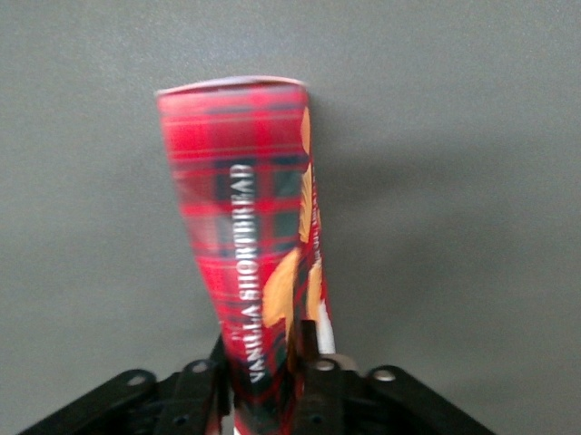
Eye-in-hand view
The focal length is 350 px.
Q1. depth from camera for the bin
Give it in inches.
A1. no bin in view

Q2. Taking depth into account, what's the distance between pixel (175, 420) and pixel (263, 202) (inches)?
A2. 2.5 inches

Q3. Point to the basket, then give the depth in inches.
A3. no basket visible

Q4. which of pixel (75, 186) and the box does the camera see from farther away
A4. pixel (75, 186)

